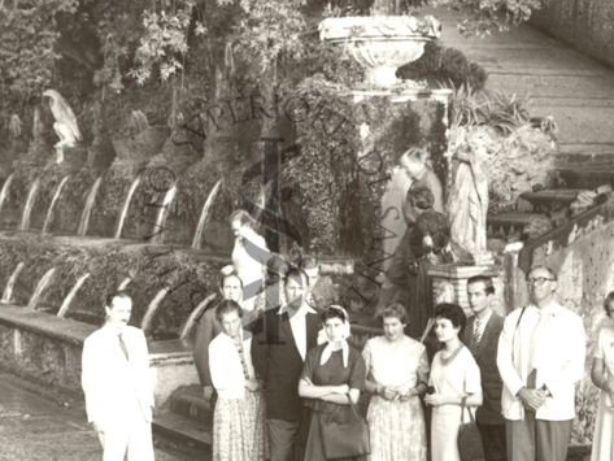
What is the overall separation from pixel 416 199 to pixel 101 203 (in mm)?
11171

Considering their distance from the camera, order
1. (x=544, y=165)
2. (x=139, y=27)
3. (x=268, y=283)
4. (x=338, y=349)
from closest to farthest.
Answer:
(x=338, y=349) → (x=268, y=283) → (x=544, y=165) → (x=139, y=27)

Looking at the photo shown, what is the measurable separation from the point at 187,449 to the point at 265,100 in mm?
8645

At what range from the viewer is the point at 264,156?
18.4m

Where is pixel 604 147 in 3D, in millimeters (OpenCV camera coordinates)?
(3649, -1020, 18713)

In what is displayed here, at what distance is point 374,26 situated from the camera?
42.7 feet

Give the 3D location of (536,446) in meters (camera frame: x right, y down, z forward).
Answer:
(1.43, 1.34, 9.50)

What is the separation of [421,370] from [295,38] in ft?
30.6

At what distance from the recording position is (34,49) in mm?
23431

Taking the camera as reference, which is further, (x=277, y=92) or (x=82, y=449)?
(x=277, y=92)

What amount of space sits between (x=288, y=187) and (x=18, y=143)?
15430 mm

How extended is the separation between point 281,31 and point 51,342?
4.94 m

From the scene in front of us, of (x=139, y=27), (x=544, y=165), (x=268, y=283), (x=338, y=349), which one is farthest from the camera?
(x=139, y=27)

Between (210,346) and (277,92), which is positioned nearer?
(210,346)

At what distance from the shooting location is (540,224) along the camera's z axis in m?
12.1

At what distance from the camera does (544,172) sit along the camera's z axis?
17.0 meters

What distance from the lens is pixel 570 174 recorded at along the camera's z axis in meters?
17.1

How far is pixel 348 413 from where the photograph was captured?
31.9 feet

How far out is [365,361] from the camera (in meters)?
9.82

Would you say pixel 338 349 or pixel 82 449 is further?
pixel 82 449

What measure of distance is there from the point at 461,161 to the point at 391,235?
206 cm

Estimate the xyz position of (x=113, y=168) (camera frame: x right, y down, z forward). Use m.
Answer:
(-2.90, -0.93, 22.68)

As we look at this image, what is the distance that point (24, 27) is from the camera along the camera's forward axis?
23.0 metres
